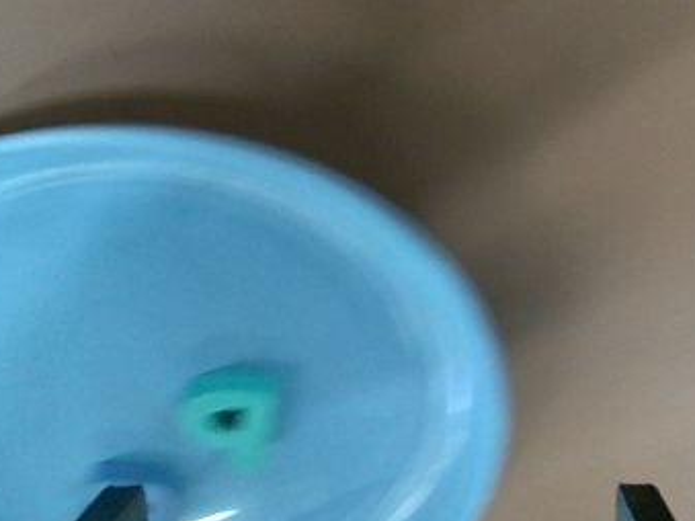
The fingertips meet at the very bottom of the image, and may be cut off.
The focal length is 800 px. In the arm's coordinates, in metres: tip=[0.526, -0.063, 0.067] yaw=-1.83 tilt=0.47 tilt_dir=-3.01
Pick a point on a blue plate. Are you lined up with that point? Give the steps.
Blue plate: at (29, 321)
Where the gripper would land: (351, 309)
Gap right in the image ≈ -0.085 m
Gap up in the image ≈ 0.007 m
Image right, in the arm's axes = (cos(yaw), sin(yaw)) = (cos(-1.83), sin(-1.83)) = (-0.256, -0.967)
Image up, in the arm's axes = (-sin(yaw), cos(yaw)) = (0.967, -0.256)
Move = gap right · image right + gap up · image up = -0.085 · (-0.256, -0.967) + 0.007 · (0.967, -0.256) = (0.029, 0.080) m
New position = tip + move = (0.526, -0.063) + (0.029, 0.080) = (0.555, 0.017) m
Distance to move = √(0.029² + 0.080²) = 0.085 m
Lined up (within 0.02 m)? 0.085 ≥ 0.02, so no
